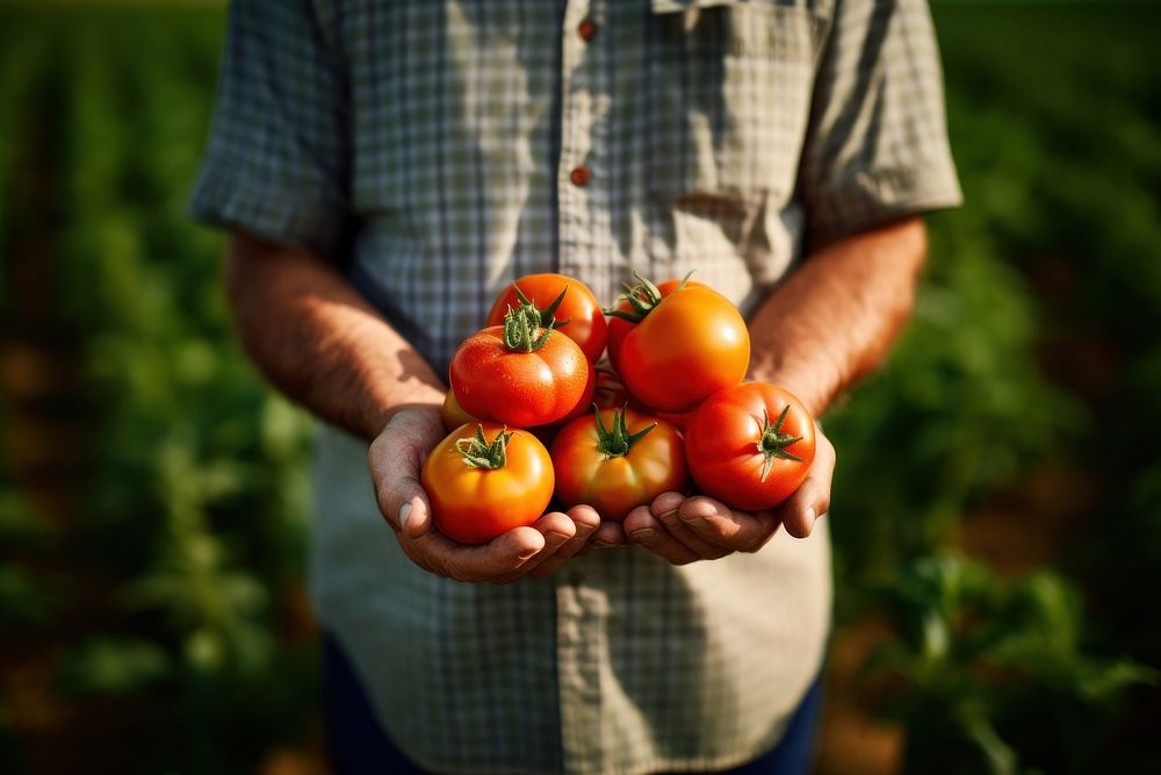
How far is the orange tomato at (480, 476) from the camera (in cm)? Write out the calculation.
Opposite edges: (421, 483), (554, 483)
Actual size ≈ 7.0 cm
Apparent size = 554 - 421 = 133 px
Focal length ≈ 1520 px
Distance from the camera = focal length * actual size / apparent size = 1520 * 7.0 / 133 = 80.0 cm
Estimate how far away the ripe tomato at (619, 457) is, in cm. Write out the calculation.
Opposite edges: (552, 464), (686, 464)
Actual size ≈ 7.2 cm
Apparent size = 686 - 552 = 134 px
Distance from the camera = focal length * actual size / apparent size = 1520 * 7.2 / 134 = 81.7 cm
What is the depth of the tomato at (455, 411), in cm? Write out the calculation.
Opposite edges: (446, 391), (471, 422)
Actual size ≈ 2.2 cm
Apparent size = sqrt((471 - 446)^2 + (422 - 391)^2) = 40 px
Distance from the camera = focal length * actual size / apparent size = 1520 * 2.2 / 40 = 83.6 cm
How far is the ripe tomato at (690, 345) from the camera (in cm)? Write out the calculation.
Opposite edges: (617, 348), (750, 348)
Actual size ≈ 7.2 cm
Apparent size = 750 - 617 = 133 px
Distance from the camera = focal length * actual size / apparent size = 1520 * 7.2 / 133 = 82.3 cm
